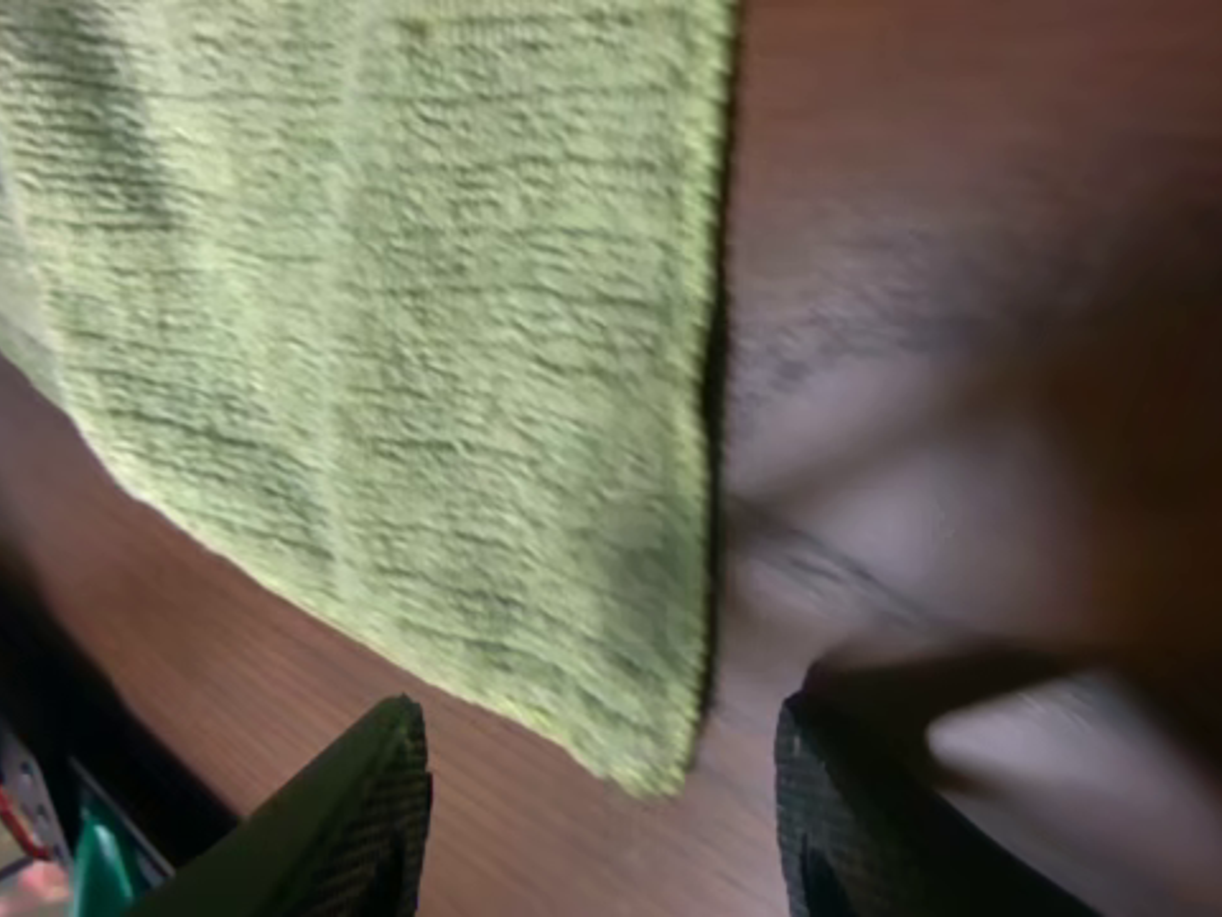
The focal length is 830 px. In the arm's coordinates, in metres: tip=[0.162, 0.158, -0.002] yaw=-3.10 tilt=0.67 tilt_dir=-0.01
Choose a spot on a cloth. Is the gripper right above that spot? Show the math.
Cloth: at (316, 225)
Spot straight below the gripper: (661, 698)
Gap right in the image ≈ -0.062 m
Gap up in the image ≈ 0.053 m
Image right, in the arm's axes = (cos(yaw), sin(yaw)) = (cos(-3.10), sin(-3.10)) = (-0.999, -0.042)
Image up, in the arm's axes = (-sin(yaw), cos(yaw)) = (0.042, -0.999)
Move = gap right * image right + gap up * image up = -0.062 * (-0.999, -0.042) + 0.053 * (0.042, -0.999) = (0.064, -0.050) m
Goal = tip + move = (0.162, 0.158) + (0.064, -0.050) = (0.226, 0.108) m
Distance to move = sqrt(0.064^2 + (-0.050)^2) = 0.081 m
Lined up (within 0.02 m)? 0.081 >= 0.02, so no
